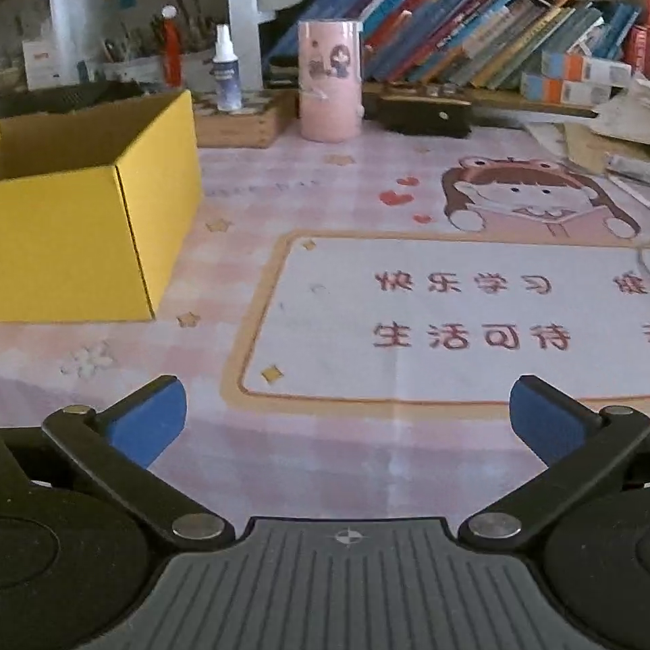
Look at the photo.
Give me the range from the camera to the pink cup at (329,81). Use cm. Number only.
61.7
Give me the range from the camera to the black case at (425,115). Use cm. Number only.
66.8
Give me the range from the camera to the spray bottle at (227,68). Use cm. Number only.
61.3
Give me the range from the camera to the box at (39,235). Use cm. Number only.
29.4
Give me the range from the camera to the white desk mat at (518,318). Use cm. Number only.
33.7
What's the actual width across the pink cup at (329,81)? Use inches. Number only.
3.2
